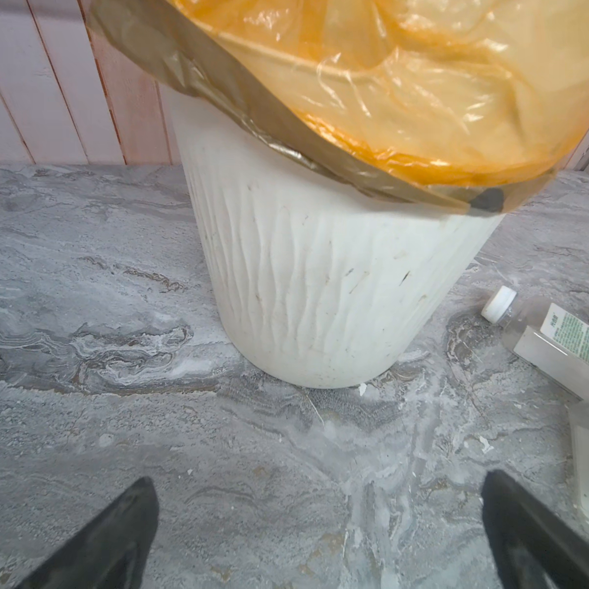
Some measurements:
Query: How far is the bin near (332,285) from where the picture was taken?
(A) 0.194 metres
(B) 0.106 metres
(C) 0.058 metres
Result: (A)
Query: To get my fingers lined up with the bin near (332,285), which way and how far do I move sideways? Measure in m.
Result: right by 0.010 metres
Query: How much should the hand move up or down, in its own frame, to line up with the bin near (332,285)? Measure in m.
Result: up by 0.009 metres
